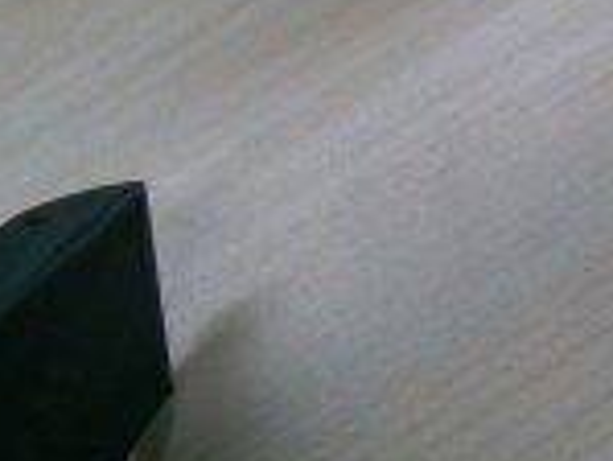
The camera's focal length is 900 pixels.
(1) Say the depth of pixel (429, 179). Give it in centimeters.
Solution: Close to 12.8 cm.
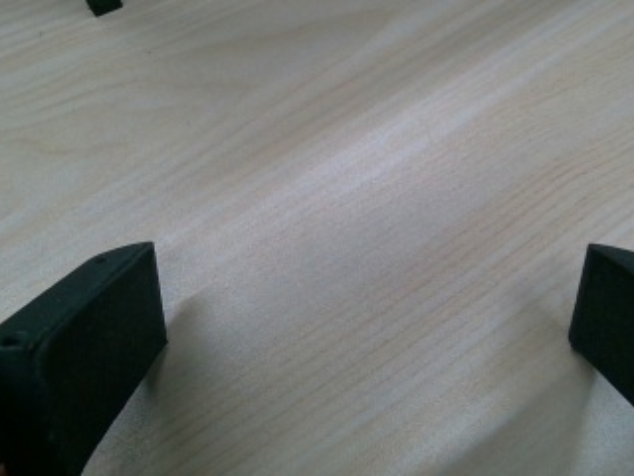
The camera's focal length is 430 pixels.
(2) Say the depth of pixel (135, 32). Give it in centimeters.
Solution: Close to 17.1 cm.
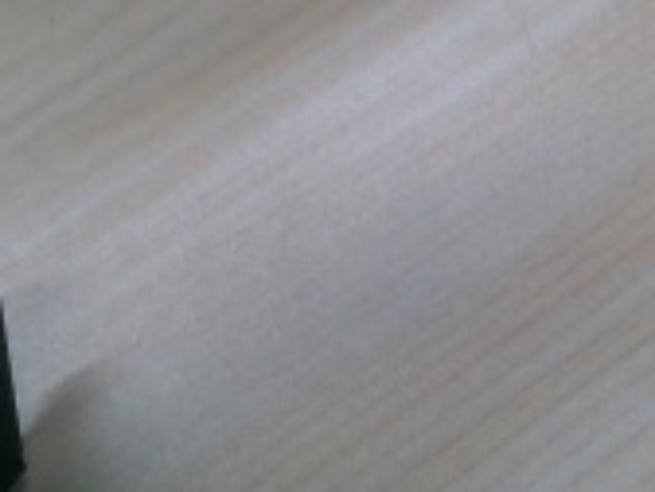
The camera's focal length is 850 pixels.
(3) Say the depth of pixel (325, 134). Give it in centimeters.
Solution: Close to 13.7 cm.
